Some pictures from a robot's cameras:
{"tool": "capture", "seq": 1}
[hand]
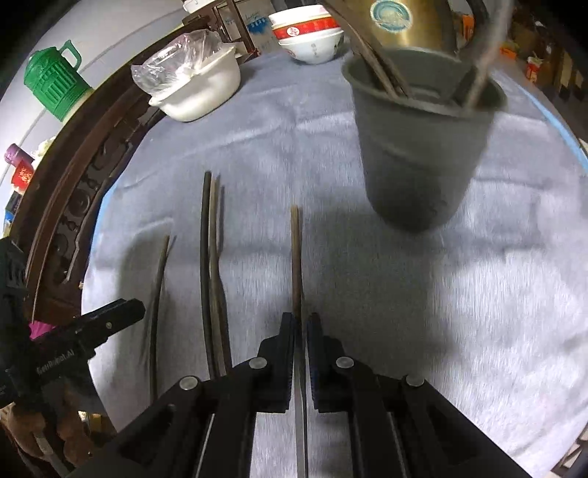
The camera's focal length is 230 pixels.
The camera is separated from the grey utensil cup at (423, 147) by 7 centimetres.
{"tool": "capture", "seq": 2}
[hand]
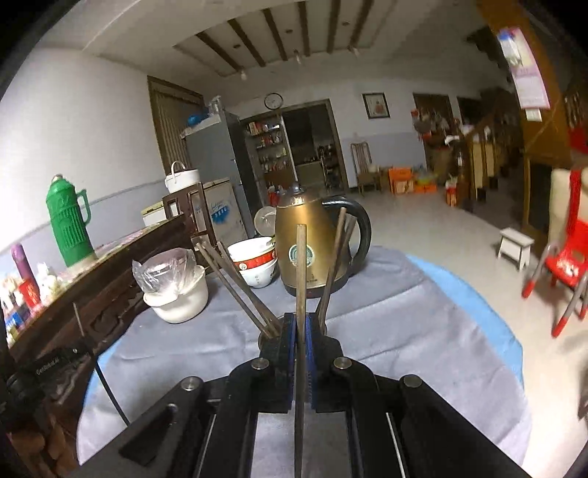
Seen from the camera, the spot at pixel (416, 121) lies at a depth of 362 centimetres.
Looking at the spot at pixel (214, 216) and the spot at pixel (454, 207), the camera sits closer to the spot at pixel (214, 216).
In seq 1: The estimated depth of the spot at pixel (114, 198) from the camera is 32 centimetres.
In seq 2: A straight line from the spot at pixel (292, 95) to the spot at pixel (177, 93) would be 231 centimetres long.
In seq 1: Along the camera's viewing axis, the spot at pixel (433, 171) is 8 centimetres out.
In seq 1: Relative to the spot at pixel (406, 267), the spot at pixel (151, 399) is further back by 2 centimetres.
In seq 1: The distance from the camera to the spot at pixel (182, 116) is 30 centimetres.
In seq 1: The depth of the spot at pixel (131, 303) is 14 centimetres.
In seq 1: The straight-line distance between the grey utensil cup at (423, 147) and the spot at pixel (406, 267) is 8 centimetres.
